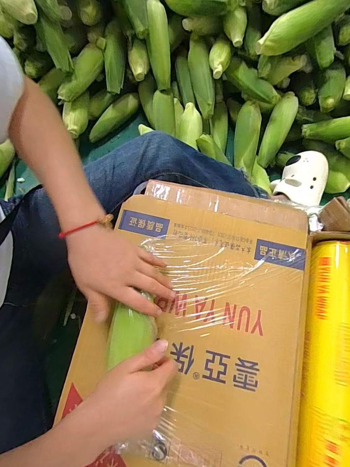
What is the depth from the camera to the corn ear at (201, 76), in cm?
68.9
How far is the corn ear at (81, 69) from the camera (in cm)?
69.3
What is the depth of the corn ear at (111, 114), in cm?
78.8
